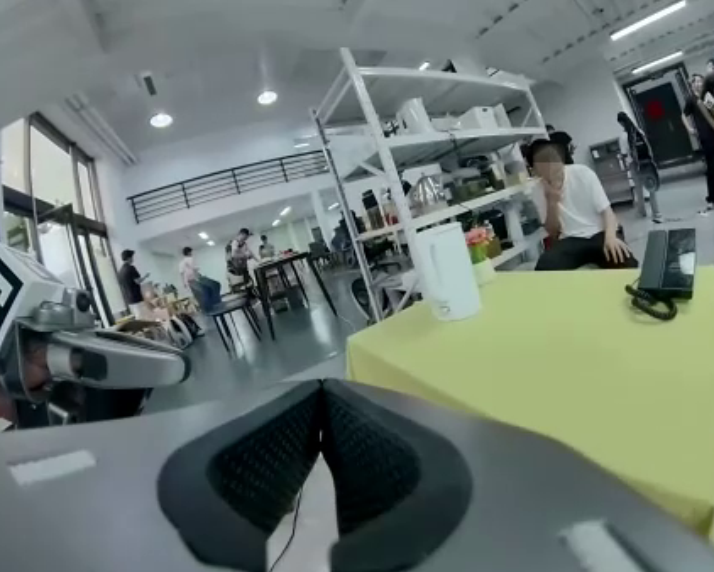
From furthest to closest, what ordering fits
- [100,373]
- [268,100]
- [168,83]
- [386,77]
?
[268,100] > [168,83] > [386,77] > [100,373]

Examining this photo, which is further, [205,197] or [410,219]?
[205,197]

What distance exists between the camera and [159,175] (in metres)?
5.359

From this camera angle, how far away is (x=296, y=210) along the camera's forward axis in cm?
670.9

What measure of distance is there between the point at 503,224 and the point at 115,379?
238.6cm

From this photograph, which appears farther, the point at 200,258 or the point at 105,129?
the point at 200,258

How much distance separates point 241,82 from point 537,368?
21.982 ft

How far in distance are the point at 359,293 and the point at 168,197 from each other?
6569 millimetres

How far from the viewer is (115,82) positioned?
257.9 centimetres

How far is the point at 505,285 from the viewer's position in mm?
781

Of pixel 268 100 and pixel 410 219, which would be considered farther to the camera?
pixel 268 100

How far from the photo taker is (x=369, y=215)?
1.603 meters

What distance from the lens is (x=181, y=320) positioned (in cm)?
304.9

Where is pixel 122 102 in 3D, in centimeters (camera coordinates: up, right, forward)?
(369.8, -477.0, 316.3)

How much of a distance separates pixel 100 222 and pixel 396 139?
21.858 ft

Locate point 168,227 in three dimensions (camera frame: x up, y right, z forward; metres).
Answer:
(1.471, -5.015, 5.645)

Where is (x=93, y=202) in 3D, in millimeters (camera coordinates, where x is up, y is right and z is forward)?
(1790, -6063, 3942)

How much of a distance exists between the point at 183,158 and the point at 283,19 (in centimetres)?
609.1

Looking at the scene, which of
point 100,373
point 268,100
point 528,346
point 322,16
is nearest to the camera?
point 100,373

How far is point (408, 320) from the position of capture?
78.7 cm

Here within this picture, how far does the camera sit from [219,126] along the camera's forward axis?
5.630 meters

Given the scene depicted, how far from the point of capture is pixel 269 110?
19.259ft

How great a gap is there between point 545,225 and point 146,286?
22.848 feet
